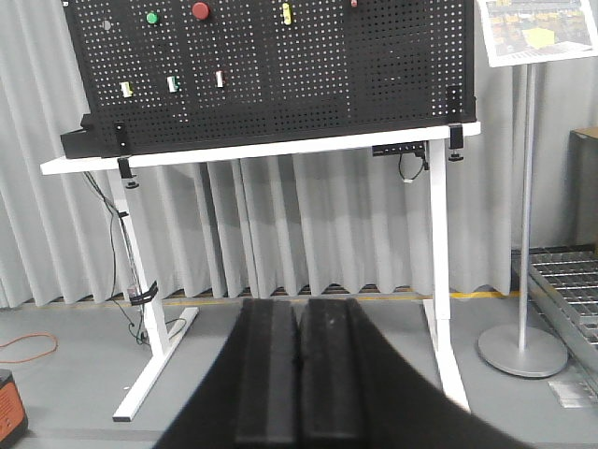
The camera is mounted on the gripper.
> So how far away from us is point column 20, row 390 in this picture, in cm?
Looks like 173.0 centimeters.
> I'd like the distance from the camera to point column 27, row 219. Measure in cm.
The depth is 221.0 centimeters.
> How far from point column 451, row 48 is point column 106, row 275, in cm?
It's about 189.2 centimeters.
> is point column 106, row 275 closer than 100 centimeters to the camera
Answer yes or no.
No.
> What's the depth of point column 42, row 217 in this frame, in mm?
I'd say 2181 millimeters.
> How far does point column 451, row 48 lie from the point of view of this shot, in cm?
Roughly 109.9 centimeters from the viewpoint.
